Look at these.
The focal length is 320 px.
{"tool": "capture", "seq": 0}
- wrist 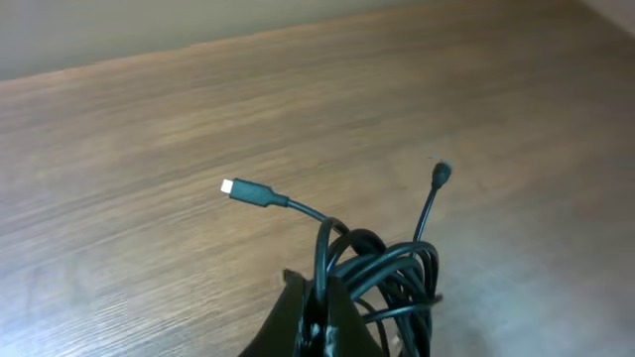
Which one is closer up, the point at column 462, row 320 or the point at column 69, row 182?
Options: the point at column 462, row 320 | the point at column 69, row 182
the point at column 462, row 320

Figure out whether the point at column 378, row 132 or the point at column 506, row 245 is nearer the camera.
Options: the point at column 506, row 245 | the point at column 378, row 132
the point at column 506, row 245

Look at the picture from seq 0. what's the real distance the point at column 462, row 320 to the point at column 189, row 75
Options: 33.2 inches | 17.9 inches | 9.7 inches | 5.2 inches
17.9 inches

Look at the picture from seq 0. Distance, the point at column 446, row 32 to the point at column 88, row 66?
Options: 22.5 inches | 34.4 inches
22.5 inches

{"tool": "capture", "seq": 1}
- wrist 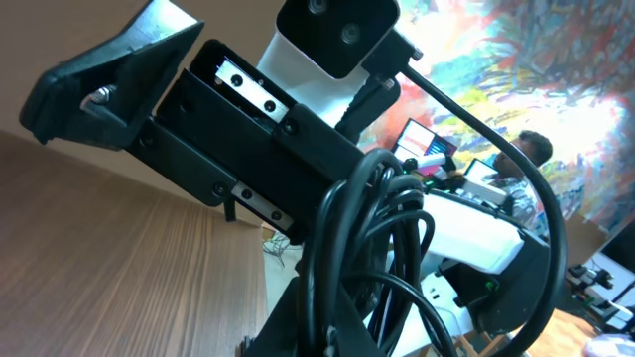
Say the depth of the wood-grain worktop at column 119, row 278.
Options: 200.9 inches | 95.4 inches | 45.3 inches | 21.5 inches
21.5 inches

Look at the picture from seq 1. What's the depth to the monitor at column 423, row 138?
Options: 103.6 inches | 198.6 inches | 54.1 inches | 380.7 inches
103.6 inches

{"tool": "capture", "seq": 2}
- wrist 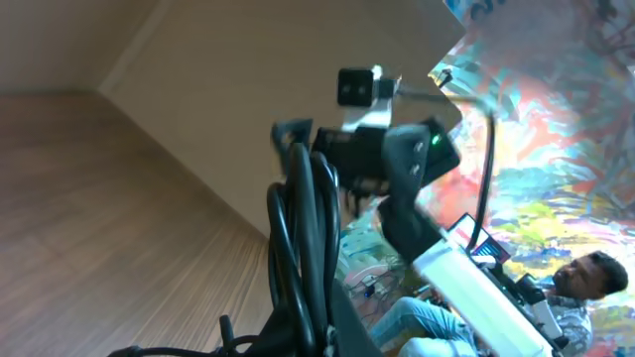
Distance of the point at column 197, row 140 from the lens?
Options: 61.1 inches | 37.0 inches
37.0 inches

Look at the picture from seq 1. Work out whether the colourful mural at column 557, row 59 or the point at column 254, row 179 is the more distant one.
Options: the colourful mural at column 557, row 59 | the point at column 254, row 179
the colourful mural at column 557, row 59

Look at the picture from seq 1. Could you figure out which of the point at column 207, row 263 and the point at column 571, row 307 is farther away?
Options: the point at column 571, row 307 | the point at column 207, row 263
the point at column 571, row 307

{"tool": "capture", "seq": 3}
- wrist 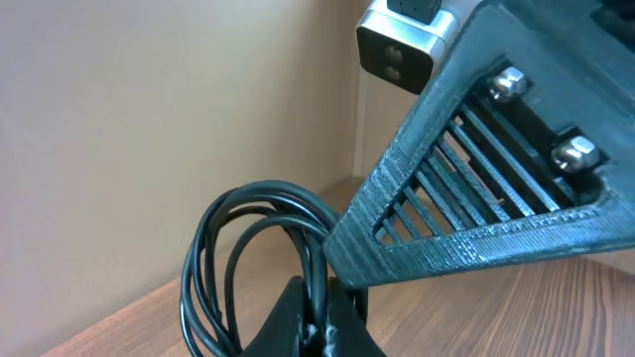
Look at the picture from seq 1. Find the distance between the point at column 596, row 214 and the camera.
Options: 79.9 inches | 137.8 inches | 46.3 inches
137.8 inches

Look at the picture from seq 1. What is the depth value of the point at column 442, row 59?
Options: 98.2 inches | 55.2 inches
98.2 inches

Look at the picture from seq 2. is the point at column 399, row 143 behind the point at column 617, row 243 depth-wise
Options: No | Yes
No

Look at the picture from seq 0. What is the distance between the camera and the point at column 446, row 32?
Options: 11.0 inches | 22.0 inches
22.0 inches

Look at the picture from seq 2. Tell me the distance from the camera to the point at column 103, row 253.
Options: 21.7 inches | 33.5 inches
21.7 inches

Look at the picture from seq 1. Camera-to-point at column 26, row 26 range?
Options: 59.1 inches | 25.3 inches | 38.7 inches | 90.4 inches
25.3 inches

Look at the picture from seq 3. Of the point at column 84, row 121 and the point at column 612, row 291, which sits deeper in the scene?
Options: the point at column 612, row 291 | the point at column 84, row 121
the point at column 612, row 291

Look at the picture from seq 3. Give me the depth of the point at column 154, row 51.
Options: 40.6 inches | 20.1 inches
20.1 inches

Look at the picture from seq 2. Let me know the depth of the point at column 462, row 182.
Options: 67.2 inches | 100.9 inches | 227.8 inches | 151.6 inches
100.9 inches

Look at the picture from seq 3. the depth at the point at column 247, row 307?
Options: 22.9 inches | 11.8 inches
22.9 inches

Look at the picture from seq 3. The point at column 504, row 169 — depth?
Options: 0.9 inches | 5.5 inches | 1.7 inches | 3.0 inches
3.0 inches

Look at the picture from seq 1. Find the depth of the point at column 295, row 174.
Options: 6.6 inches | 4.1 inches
6.6 inches

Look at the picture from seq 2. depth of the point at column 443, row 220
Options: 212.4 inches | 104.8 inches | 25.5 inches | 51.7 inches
104.8 inches

